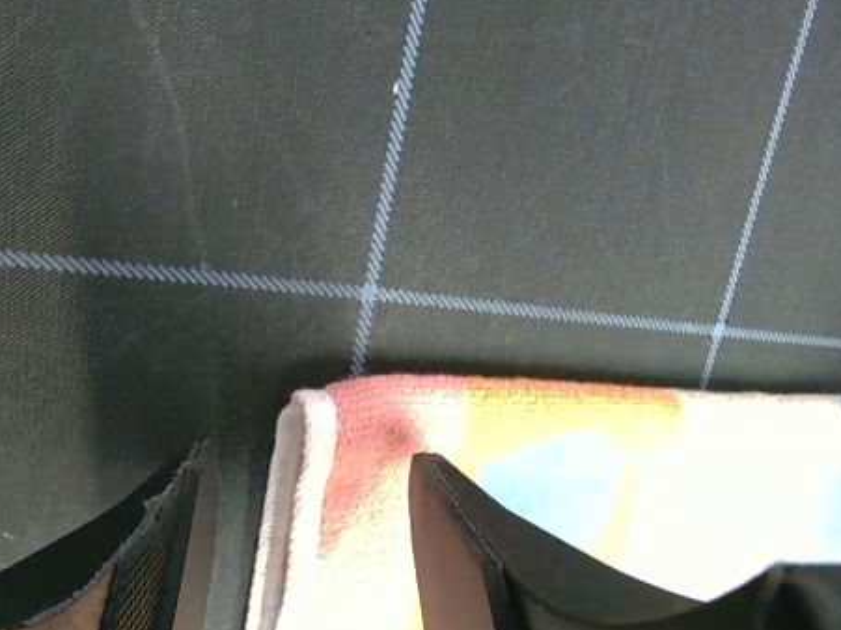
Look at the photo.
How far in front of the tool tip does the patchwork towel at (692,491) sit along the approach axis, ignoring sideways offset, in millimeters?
21
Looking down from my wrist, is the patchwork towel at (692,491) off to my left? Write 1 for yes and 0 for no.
0
